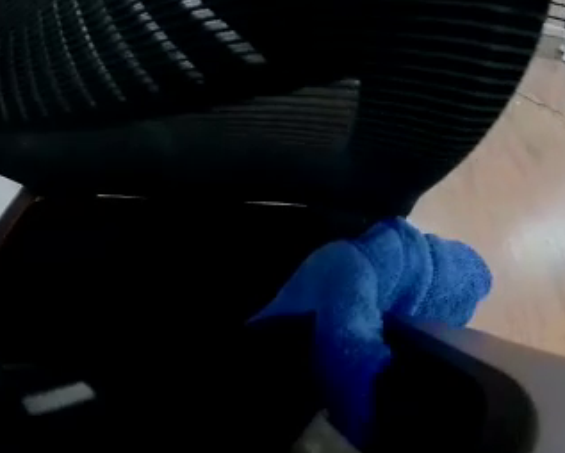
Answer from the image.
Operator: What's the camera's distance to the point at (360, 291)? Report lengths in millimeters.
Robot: 96mm
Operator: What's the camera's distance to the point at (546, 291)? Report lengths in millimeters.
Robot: 485mm
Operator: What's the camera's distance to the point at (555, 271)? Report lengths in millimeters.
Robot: 497mm
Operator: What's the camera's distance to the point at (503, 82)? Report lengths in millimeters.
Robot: 49mm
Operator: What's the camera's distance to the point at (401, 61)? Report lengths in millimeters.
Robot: 62mm
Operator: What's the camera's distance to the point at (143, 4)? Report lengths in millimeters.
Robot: 86mm
